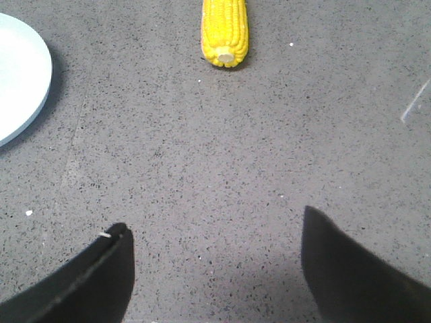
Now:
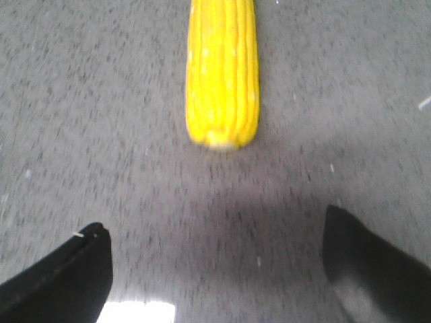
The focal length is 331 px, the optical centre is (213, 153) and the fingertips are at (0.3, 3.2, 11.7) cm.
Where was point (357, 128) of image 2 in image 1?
[317, 59]
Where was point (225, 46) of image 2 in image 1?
[225, 2]
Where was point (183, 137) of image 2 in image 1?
[200, 66]
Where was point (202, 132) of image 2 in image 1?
[212, 49]
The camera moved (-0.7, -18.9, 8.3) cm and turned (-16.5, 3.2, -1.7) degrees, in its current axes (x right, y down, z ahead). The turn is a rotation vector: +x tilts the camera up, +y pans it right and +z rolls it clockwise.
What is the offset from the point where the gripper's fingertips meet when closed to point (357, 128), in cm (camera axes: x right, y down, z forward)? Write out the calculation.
In image 1: (317, 59)
Lens distortion: small
Corrected for the turn = (317, 59) rotated by (16.5, -3.2, 1.7) degrees = (314, -50)
Shift in y = -50 - 128 = -178 px
Pixels from centre = -50 - 153 = -203 px
Depth = (focal length * move down - pixels from centre * move ahead) / shift = (331 * (-18.9) - (-203) * 8.3) / (-178) = (-6255.9 - (-1684.9)) / (-178) = -4571 / (-178) = 25.7 cm
Right of the camera = (x - centre x) * depth / focal length = (357 - 213) * 25.7 / 331 = 11.2 cm
Down from the camera = (y - centre y) * depth / focal length = (128 - 153) * 25.7 / 331 = -1.9 cm
From the fingertips = (right, down, depth) - fingertips = (11.2, -1.9, 25.7) - (0.3, 3.2, 11.7) = (10.9, -5.1, 14.0) cm
Would closing now pinch that exact spot? no
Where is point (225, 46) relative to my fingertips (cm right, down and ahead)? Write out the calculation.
In image 1: (225, 2)
Lens distortion: small
Corrected for the turn = (225, 2) rotated by (16.5, -3.2, 1.7) degrees = (214, -134)
Shift in y = -134 - 46 = -180 px
Pixels from centre = -134 - 153 = -287 px
Depth = (focal length * move down - pixels from centre * move ahead) / shift = (331 * (-18.9) - (-287) * 8.3) / (-180) = (-6255.9 - (-2382.1)) / (-180) = -3873.8 / (-180) = 21.5 cm
Right of the camera = (x - centre x) * depth / focal length = (225 - 213) * 21.5 / 331 = 0.8 cm
Down from the camera = (y - centre y) * depth / focal length = (46 - 153) * 21.5 / 331 = -7.0 cm
From the fingertips = (right, down, depth) - fingertips = (0.8, -7.0, 21.5) - (0.3, 3.2, 11.7) = (0.5, -10.2, 9.8) cm
Would closing now pinch that exact spot? no
